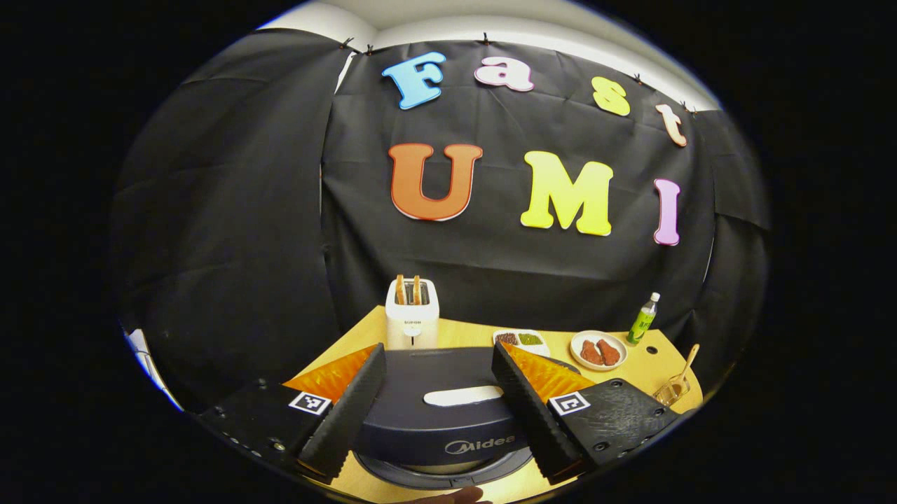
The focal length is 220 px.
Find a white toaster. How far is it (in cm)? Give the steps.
Pixel: (412, 319)
Edge pixels: (385, 312), (439, 312)
Size in the image = 439 - 385 = 54 px
Actual size ≈ 11.6 cm
Depth = focal length × actual size / size in the image = 220 × 11.6 / 54 = 47.3 cm
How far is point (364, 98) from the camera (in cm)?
65.1
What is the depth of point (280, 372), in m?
0.582
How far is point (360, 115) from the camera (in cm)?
66.0
